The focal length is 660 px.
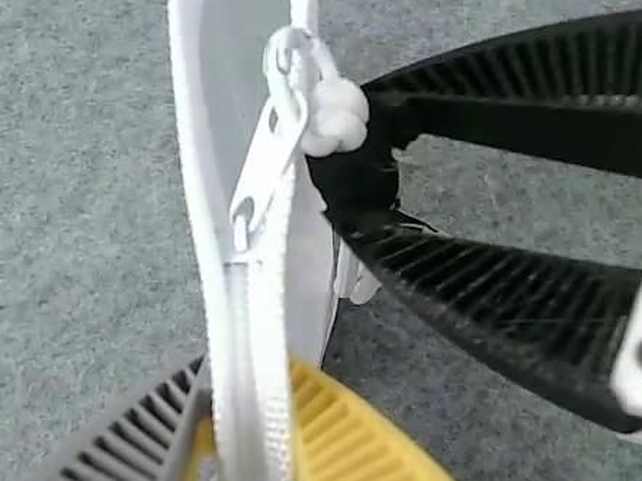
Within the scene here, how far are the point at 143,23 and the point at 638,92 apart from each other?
0.321 m

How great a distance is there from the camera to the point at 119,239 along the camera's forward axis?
0.336 meters

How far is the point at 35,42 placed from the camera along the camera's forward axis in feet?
1.249

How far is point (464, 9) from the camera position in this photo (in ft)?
1.258

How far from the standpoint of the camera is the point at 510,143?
14.1 centimetres

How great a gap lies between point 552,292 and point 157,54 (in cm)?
31.4

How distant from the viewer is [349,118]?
0.414 feet

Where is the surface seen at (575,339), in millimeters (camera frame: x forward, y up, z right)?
(110, -16, 41)

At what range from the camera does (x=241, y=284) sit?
115 millimetres

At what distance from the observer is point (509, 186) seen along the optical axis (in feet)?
1.132

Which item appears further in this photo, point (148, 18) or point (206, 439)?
point (148, 18)

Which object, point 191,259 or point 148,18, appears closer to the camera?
point 191,259

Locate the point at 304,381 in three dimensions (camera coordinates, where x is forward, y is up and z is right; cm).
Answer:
(11.6, -2.5, -0.3)

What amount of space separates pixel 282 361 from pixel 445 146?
0.262 metres

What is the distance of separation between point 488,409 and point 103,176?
0.744ft

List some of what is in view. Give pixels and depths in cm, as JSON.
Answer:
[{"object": "pouch", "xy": [228, 138], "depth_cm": 12.7}]

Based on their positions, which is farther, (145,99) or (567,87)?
(145,99)

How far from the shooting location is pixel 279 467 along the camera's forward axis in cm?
10.6
